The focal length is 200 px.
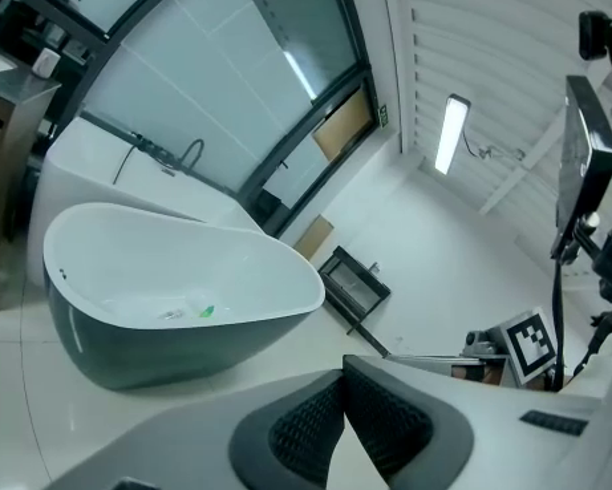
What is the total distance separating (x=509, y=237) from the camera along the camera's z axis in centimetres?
206.8

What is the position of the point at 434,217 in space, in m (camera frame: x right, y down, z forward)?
(1.920, -0.456, 2.628)

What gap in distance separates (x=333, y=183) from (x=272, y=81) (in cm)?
145.2

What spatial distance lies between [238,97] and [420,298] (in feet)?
10.16

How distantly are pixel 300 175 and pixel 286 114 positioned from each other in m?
0.76

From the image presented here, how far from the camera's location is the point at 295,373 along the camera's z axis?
1256 millimetres

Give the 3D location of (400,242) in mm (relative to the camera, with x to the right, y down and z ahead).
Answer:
(1402, -55, 2779)

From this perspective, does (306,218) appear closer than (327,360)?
No

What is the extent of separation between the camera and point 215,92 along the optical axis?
1.25m

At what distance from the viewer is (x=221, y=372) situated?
92.2 centimetres

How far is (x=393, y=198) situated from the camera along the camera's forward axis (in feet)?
9.66

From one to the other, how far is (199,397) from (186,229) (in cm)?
76.9

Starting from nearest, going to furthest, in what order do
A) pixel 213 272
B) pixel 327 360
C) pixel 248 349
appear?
pixel 248 349
pixel 213 272
pixel 327 360

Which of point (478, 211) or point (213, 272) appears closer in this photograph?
point (213, 272)

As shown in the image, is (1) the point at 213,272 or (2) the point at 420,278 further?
(2) the point at 420,278

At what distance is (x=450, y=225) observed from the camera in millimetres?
2502

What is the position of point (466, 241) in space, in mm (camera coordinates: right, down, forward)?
(2325, -98, 2357)

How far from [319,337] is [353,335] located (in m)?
0.89

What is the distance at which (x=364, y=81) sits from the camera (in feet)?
6.12

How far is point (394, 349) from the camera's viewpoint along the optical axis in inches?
98.37

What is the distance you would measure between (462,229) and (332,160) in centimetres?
214.4

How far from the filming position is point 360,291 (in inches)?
111.14

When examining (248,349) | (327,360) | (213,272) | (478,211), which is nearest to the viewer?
(248,349)
